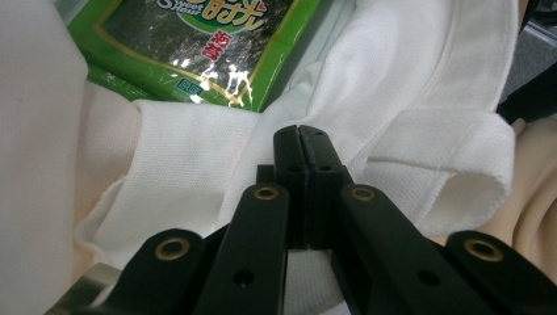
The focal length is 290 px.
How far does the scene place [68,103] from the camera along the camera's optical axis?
3.97 inches

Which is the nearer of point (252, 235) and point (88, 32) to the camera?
point (252, 235)

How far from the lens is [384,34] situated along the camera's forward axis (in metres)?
0.147

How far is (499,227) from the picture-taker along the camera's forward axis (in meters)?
0.240

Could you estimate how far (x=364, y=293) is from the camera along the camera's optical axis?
63 millimetres

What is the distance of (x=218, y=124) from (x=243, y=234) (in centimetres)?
7.0

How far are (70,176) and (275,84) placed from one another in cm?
11.3

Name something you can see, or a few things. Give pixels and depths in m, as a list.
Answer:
- bag (407, 99): 0.140 m
- pack (196, 40): 0.154 m

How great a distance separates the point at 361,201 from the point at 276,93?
11.0cm

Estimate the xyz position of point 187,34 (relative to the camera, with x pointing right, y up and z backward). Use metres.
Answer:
(-0.050, 0.067, -0.154)

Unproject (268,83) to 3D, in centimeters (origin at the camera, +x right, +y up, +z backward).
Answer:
(-0.5, 4.0, -15.4)

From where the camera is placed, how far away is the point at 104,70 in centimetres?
14.4

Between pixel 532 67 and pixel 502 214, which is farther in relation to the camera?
pixel 532 67

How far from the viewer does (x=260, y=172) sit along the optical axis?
9.1 cm

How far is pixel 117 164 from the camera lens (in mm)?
110

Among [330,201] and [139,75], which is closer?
[330,201]

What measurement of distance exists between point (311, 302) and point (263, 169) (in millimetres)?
41

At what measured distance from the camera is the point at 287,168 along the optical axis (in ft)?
0.276
